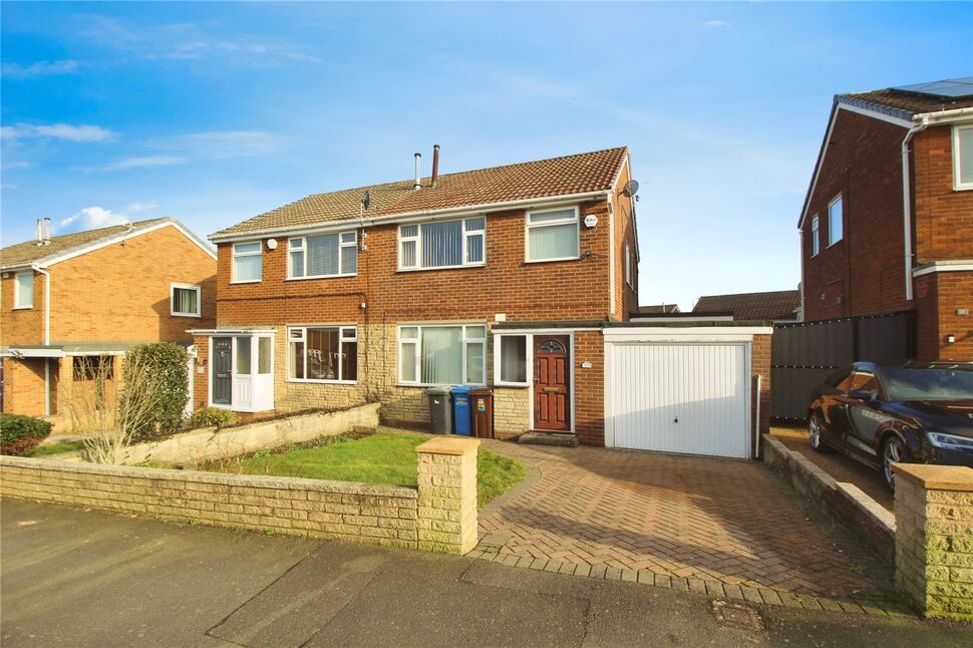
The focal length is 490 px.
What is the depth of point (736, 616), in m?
3.543
